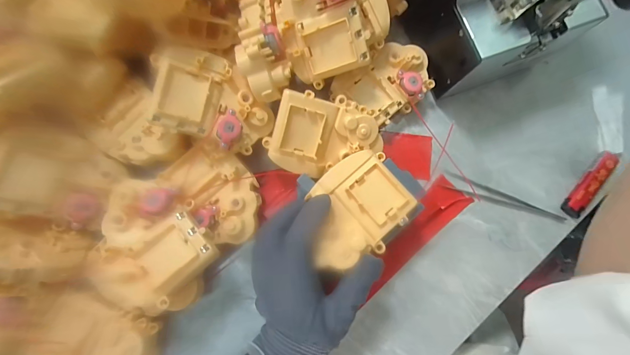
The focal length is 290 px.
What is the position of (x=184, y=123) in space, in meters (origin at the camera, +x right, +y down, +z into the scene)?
(-0.104, -0.043, 0.230)

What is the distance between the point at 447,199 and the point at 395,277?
9.6 centimetres

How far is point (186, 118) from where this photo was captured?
0.228m

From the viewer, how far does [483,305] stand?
0.928 ft

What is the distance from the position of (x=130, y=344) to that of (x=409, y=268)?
9.95 inches

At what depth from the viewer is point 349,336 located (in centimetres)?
27.2

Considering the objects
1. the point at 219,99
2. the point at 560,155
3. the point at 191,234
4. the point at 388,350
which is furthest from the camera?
the point at 560,155

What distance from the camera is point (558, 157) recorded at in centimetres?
30.9

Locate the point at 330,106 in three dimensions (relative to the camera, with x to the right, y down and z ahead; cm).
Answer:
(1.3, -6.1, 24.6)

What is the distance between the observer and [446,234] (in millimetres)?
290

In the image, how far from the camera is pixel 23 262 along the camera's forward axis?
8.36 inches

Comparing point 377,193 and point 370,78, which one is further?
point 370,78

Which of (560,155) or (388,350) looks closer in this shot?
(388,350)

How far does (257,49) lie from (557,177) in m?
0.327

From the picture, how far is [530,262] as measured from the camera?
29.1 centimetres

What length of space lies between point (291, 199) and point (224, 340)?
0.473 ft

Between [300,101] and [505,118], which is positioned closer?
[300,101]

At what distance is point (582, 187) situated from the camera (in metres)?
0.297

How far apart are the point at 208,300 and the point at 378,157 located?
0.670ft

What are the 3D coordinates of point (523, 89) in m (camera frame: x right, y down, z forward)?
(0.231, -0.098, 0.319)

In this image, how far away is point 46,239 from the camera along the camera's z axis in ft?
0.747

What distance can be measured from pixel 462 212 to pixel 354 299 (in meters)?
0.156

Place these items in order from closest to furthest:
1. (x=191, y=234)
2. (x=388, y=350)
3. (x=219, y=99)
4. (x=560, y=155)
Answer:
(x=191, y=234)
(x=219, y=99)
(x=388, y=350)
(x=560, y=155)
